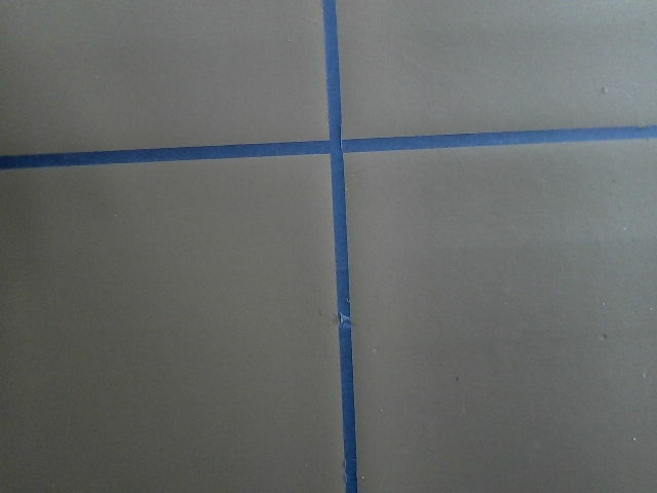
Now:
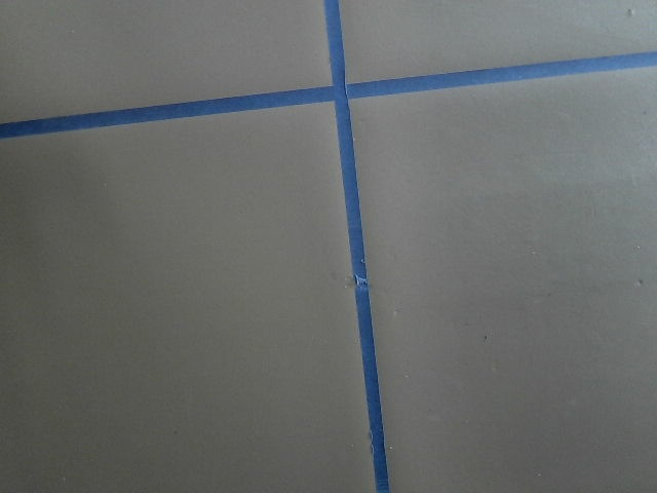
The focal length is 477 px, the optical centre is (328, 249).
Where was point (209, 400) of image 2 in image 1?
[196, 421]
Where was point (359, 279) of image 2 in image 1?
[343, 317]
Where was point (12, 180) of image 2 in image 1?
[31, 206]
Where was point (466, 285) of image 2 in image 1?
[442, 328]
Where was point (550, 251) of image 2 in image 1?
[521, 302]
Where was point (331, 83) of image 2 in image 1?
[327, 138]
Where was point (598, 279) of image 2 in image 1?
[565, 332]
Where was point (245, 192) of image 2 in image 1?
[243, 231]
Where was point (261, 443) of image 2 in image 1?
[241, 465]
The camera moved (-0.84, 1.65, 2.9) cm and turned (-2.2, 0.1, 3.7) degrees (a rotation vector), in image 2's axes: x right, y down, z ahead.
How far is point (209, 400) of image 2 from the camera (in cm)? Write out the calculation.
Match in image 1: (196, 421)
Lens distortion: small
Without the rotation = (196, 421) rotated by (2.2, -0.1, -3.7) degrees = (208, 409)
Disparity in y = 409 - 400 = 9 px, too small to triangulate
Depth by eye ≈ 35.3 cm
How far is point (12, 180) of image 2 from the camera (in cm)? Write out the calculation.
Match in image 1: (31, 206)
Lens distortion: small
Without the rotation = (31, 206) rotated by (2.2, -0.1, -3.7) degrees = (26, 207)
Disparity in y = 207 - 180 = 27 px
Pixels from centre = 207 - 249 = -42 px
Depth = (focal length * move down - pixels from centre * move ahead) / disparity = (477 * 1.65 - (-42) * 2.9) / 27 = (787.05 - (-121.8)) / 27 = 908.85 / 27 = 33.7 cm
